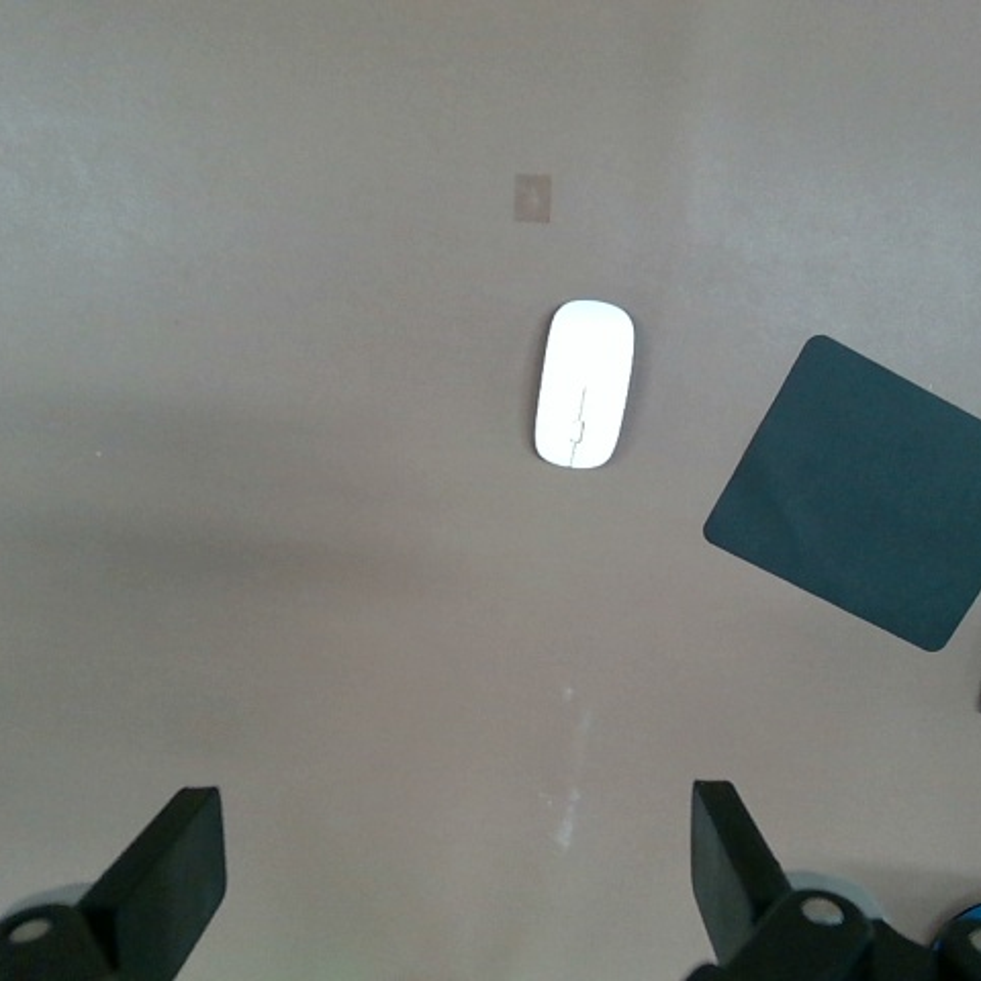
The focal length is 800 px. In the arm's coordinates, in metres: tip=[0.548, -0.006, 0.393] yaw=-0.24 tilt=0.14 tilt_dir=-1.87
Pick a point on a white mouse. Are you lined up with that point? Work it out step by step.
White mouse: pixel (589, 346)
Where the gripper would land: (500, 459)
Offset right in the picture: about 0.062 m
Offset up in the picture: about 0.077 m
Picture right, in the arm's axes = (cos(yaw), sin(yaw)) = (cos(-0.24), sin(-0.24)) = (0.971, -0.238)
Picture up, in the arm's axes = (-sin(yaw), cos(yaw)) = (0.238, 0.971)
Move = offset right * picture right + offset up * picture up = 0.062 * (0.971, -0.238) + 0.077 * (0.238, 0.971) = (0.079, 0.060) m
Goal = tip + move = (0.548, -0.006) + (0.079, 0.060) = (0.627, 0.054) m
Length of the move = sqrt(0.079^2 + 0.060^2) = 0.099 m
Lined up (within 0.02 m)? 0.099 >= 0.02, so no
